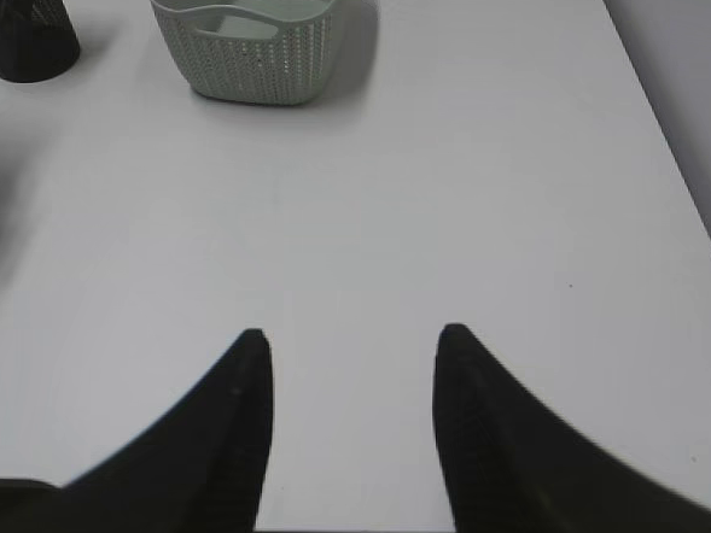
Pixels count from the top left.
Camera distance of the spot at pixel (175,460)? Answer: around 3 in
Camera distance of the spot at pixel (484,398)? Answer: around 4 in
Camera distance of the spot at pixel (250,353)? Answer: around 4 in
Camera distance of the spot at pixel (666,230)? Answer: around 17 in
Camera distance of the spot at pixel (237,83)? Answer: around 19 in
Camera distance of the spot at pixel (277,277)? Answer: around 16 in
